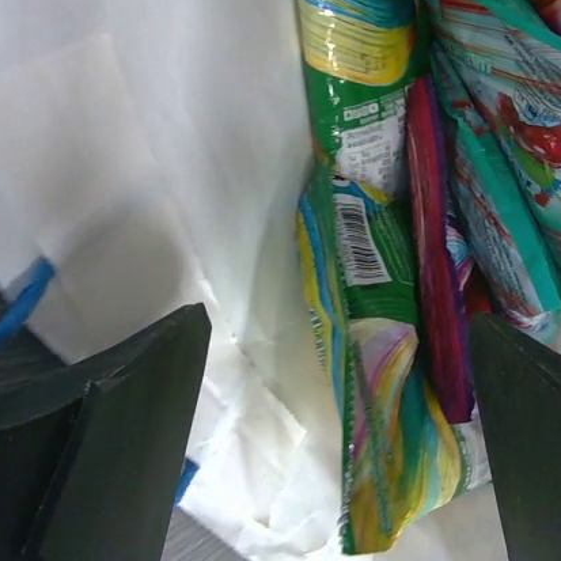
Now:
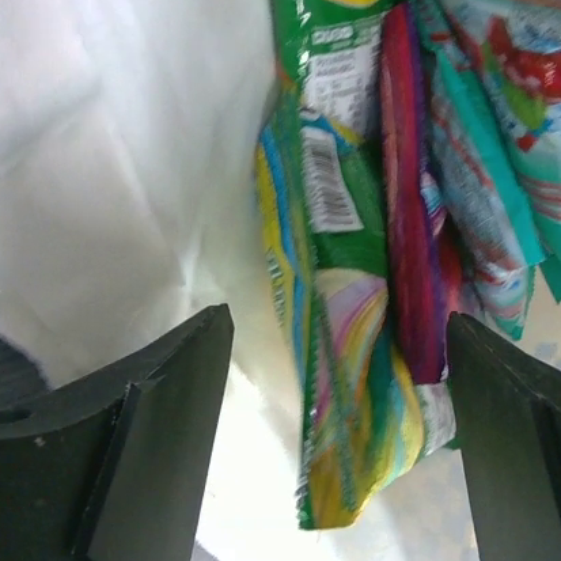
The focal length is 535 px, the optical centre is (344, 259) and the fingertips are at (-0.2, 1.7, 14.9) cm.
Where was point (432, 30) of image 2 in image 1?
[454, 98]
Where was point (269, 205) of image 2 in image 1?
[308, 264]
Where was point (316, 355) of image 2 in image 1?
[352, 395]
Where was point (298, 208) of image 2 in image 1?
[332, 265]
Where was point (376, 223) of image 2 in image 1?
[405, 275]
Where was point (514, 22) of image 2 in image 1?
[517, 101]
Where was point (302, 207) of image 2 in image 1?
[335, 264]
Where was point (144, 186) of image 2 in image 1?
[200, 255]
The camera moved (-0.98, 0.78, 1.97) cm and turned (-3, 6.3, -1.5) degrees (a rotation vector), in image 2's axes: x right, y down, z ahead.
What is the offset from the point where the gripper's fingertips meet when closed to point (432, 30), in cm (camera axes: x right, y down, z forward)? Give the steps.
Same point in image 1: (454, 98)
Lens distortion: small
With the camera's turn undone = (454, 98) rotated by (3, -6.3, 1.5) degrees = (400, 72)
Disparity in y = 72 − 30 = 42 px
Pixels from centre = 72 − 259 = -187 px
Depth = (focal length × move down − pixels from centre × move ahead) ÷ disparity = (535 × 0.78 − (-187) × 1.97) ÷ 42 = (417.3 − (-368.39)) ÷ 42 = 785.69 ÷ 42 = 18.7 cm
Right of the camera = (x − centre x) × depth ÷ focal length = (432 − 344) × 18.7 ÷ 535 = 3.1 cm
Down from the camera = (y − centre y) × depth ÷ focal length = (30 − 259) × 18.7 ÷ 535 = -8.0 cm
Offset = (right, down, depth) − fingertips = (3.1, -8.0, 18.7) − (-0.2, 1.7, 14.9) = (3.3, -9.7, 3.8) cm
If I closed now, would that point be between the fingertips? no
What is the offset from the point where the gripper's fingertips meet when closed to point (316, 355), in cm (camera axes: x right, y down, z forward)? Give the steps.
Same point in image 1: (352, 395)
Lens distortion: small
With the camera's turn undone = (352, 395) rotated by (3, -6.3, 1.5) degrees = (290, 365)
Disparity in x = 290 − 316 = -26 px
Pixels from centre = 290 − 344 = -54 px
Depth = (focal length × move right − pixels from centre × move ahead) ÷ disparity = (535 × (-0.98) − (-54) × 1.97) ÷ (-26) = (-524.3 − (-106.38)) ÷ (-26) = -417.92 ÷ (-26) = 16.1 cm
Right of the camera = (x − centre x) × depth ÷ focal length = (316 − 344) × 16.1 ÷ 535 = -0.8 cm
Down from the camera = (y − centre y) × depth ÷ focal length = (355 − 259) × 16.1 ÷ 535 = 2.9 cm
Offset = (right, down, depth) − fingertips = (-0.8, 2.9, 16.1) − (-0.2, 1.7, 14.9) = (-0.6, 1.2, 1.2) cm
If I closed now, would that point be between the fingertips? maybe
